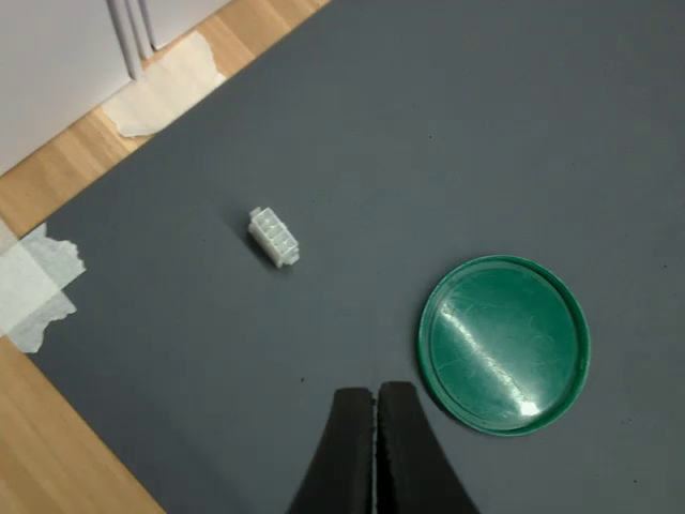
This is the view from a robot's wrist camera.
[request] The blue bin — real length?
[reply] I can't find the blue bin in this picture.
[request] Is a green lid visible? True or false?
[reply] True.
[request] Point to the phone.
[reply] I can't spot any phone.
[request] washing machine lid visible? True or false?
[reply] False.
